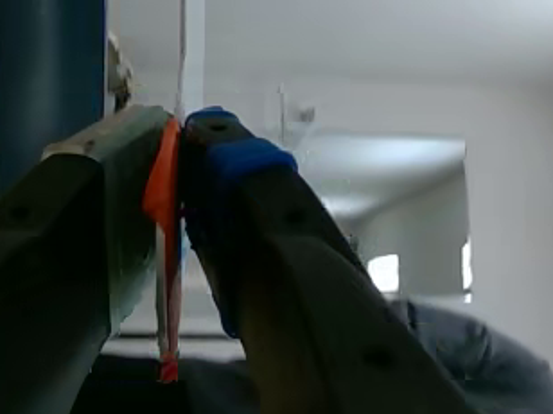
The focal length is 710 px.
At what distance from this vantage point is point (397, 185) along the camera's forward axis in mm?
3025

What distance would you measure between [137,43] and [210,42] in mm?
270

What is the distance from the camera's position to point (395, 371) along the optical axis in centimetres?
6.7

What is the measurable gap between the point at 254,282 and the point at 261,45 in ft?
7.769

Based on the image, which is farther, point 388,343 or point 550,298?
point 550,298

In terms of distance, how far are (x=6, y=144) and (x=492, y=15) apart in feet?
6.082

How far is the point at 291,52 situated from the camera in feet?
7.987

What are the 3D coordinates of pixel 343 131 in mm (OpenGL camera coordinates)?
(251, 286, -2651)

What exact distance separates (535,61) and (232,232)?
254.0cm

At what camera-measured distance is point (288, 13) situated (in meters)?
2.122

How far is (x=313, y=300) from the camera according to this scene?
0.248 ft

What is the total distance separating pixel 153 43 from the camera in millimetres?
2423

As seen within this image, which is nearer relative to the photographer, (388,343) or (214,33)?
(388,343)

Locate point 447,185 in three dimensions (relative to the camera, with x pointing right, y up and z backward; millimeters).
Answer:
(663, 88, -2773)

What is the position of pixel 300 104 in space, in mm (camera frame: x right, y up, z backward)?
(91, 390, -2656)

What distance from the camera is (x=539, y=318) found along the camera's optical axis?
2590mm

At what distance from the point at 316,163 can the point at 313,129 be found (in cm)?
24.3

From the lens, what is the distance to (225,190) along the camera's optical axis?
10.2cm

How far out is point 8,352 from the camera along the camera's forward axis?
7.8 cm

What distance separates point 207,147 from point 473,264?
2.609 meters
